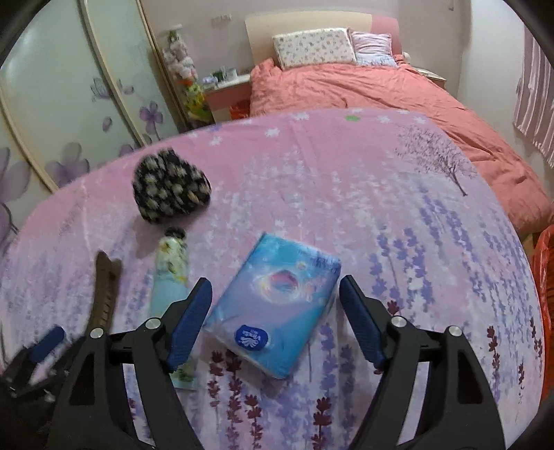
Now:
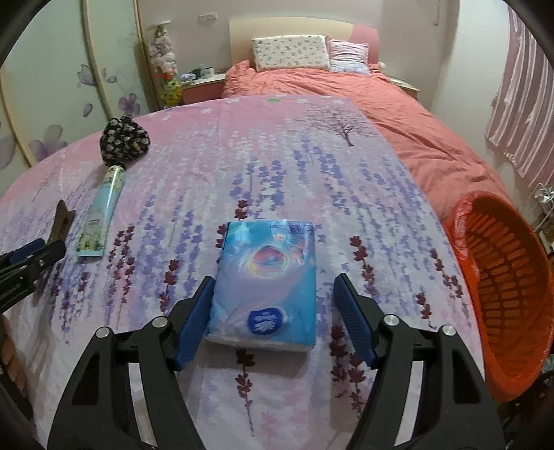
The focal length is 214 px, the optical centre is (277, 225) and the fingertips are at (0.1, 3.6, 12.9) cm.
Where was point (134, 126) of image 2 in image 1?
[184, 168]
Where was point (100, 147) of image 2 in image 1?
[136, 198]
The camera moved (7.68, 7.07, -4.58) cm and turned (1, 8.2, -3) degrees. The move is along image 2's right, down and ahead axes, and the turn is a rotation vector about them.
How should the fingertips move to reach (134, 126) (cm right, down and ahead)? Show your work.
Same point in image 1: (184, 168)
Lens distortion: too large to triangulate
Estimated depth ≈ 19.7 cm
Right of the camera ≈ -17.4 cm
Down from the camera ≈ -12.0 cm
From the fingertips = (right, down, depth) - fingertips = (-17.4, -12.0, 19.7) - (0.1, 3.6, 12.9) = (-17.5, -15.6, 6.8) cm
If I closed now, would that point be between the fingertips? no
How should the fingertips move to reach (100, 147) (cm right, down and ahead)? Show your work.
Same point in image 1: (136, 198)
Lens distortion: too large to triangulate
Estimated depth ≈ 18.1 cm
Right of the camera ≈ -21.5 cm
Down from the camera ≈ -9.5 cm
From the fingertips = (right, down, depth) - fingertips = (-21.5, -9.5, 18.1) - (0.1, 3.6, 12.9) = (-21.6, -13.1, 5.2) cm
If I closed now, would that point be between the fingertips? no
